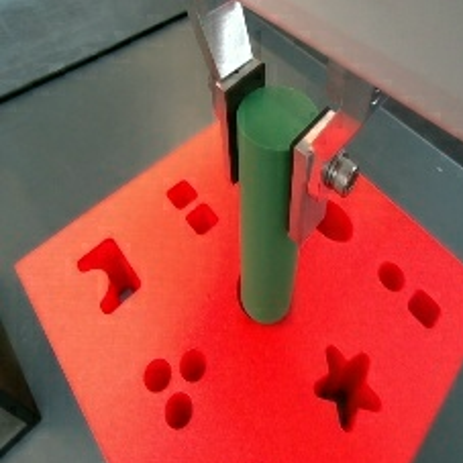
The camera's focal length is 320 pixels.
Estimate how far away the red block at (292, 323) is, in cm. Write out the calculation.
Real size ~ 23.1 cm
Edges: (104, 455), (423, 232)
Size in pixels = sqrt((423 - 104)**2 + (455 - 232)**2) = 389 px
Depth = focal length * real size / size in pixels = 320 * 23.1 / 389 = 19.0 cm
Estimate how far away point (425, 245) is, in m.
0.229
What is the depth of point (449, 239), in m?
0.298
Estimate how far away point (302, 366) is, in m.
0.184
